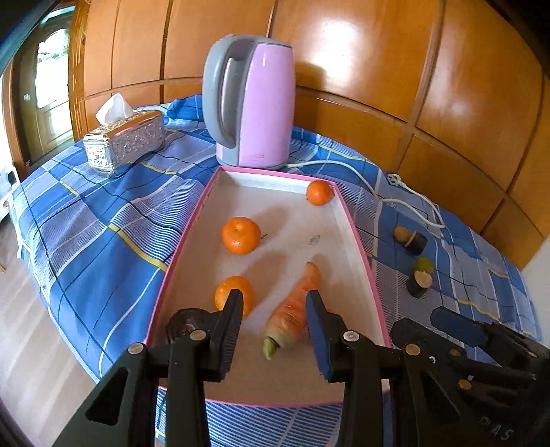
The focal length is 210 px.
Query: Judging by the image, how wide do you think the orange fruit @ x=241, y=233 is, in inches? Format: JSON
Result: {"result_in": 1.5}
Query: Depth to the tangerine @ x=319, y=193, please. (in inches) Format: JSON
Result: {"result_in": 11.5}
Query: Please determine how far apart the tangerine @ x=319, y=193 and the orange fruit @ x=241, y=233 are. (in inches) Format: JSON
Result: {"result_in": 5.7}
